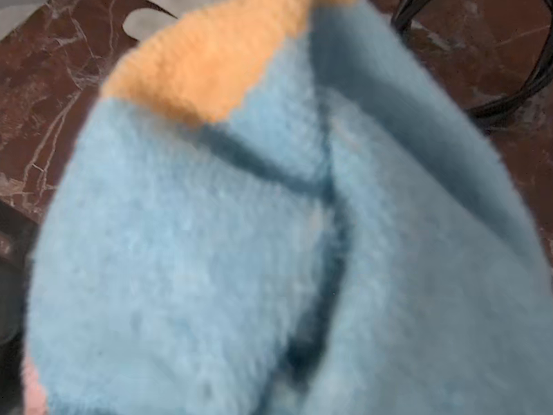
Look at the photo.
camera to the spot at x=164, y=287 distance pls
(1) 3 cm
(2) 1 cm
(3) 6 cm
(4) 2 cm
-> (3) 6 cm
What is the distance between the camera and the spot at x=200, y=301?
(1) 10 cm
(2) 6 cm
-> (2) 6 cm
What's the camera depth reading for the spot at x=480, y=88?
(1) 142 cm
(2) 70 cm
(3) 35 cm
(4) 289 cm
-> (3) 35 cm
